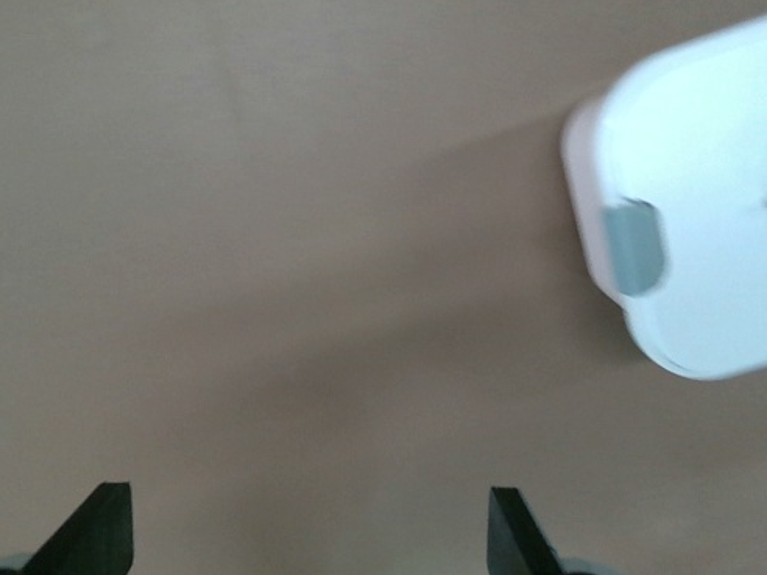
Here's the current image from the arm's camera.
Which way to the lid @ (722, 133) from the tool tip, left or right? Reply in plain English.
With respect to the fingers, the lid @ (722, 133) is located on the right.
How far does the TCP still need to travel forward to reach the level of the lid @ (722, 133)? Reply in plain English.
Ignoring sideways offset, the lid @ (722, 133) is ahead of the fingertips along the tool axis by 24.7 cm.
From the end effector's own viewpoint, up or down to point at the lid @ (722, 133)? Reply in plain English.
In the gripper's camera frame, the direction toward the lid @ (722, 133) is up.
